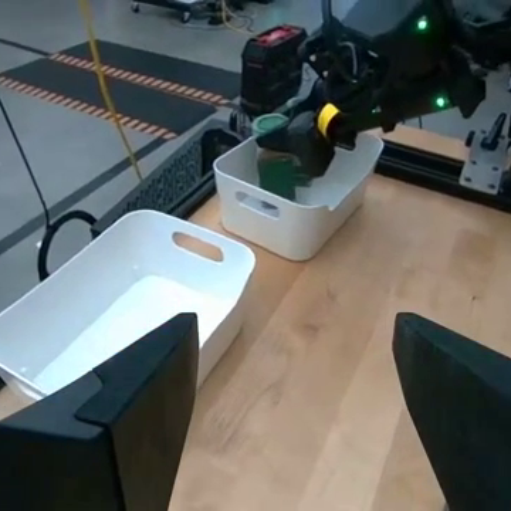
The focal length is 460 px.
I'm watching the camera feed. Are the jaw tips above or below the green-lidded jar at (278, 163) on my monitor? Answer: below
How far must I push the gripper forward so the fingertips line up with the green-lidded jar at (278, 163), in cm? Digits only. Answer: 42.8
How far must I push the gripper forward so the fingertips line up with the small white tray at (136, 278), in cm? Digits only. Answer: 34.2
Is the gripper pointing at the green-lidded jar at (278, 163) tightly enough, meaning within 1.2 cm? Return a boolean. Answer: false
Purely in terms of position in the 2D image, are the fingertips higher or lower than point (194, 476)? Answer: higher
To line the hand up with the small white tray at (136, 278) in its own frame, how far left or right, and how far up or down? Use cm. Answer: 13.0 to the left, then 12.4 down
